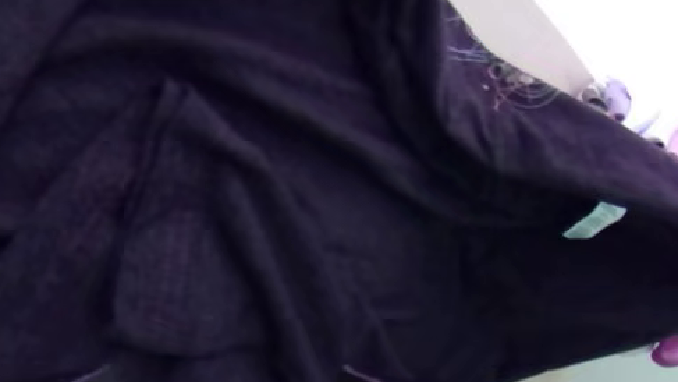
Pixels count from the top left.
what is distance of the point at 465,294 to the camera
About 35.9 cm

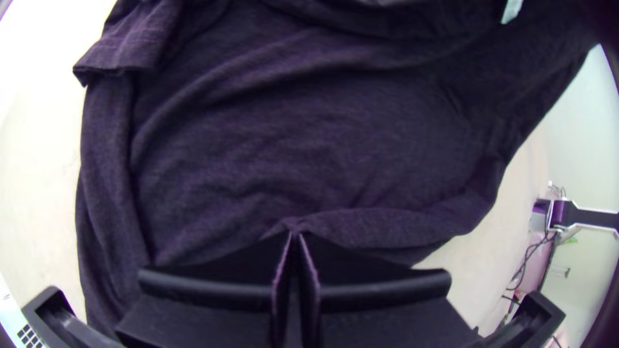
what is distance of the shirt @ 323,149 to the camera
About 15.2 cm

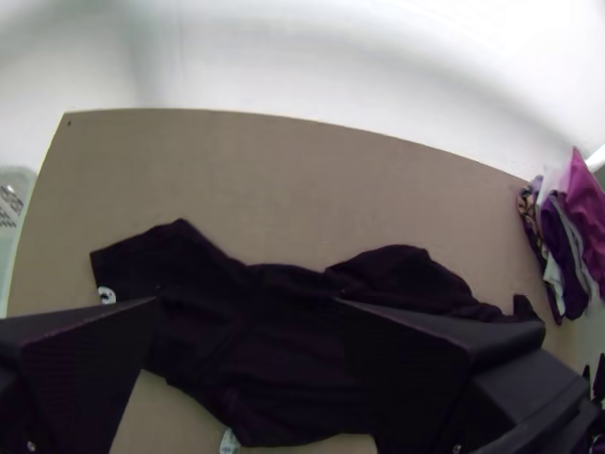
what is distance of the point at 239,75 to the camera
About 43.6 cm

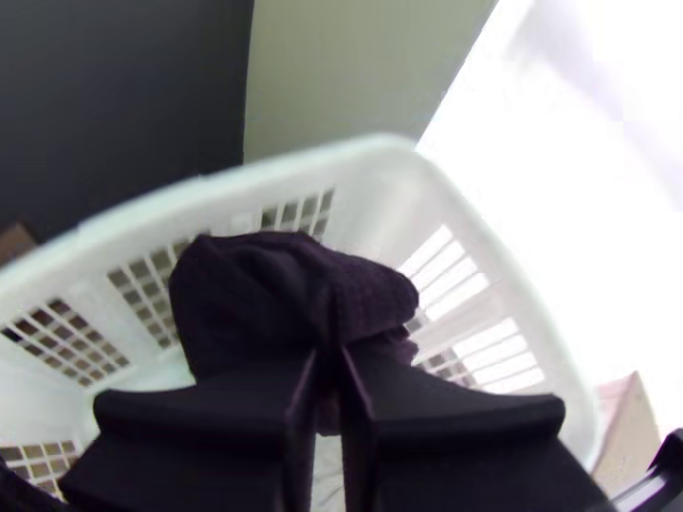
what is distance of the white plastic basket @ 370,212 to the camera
About 37.3 cm

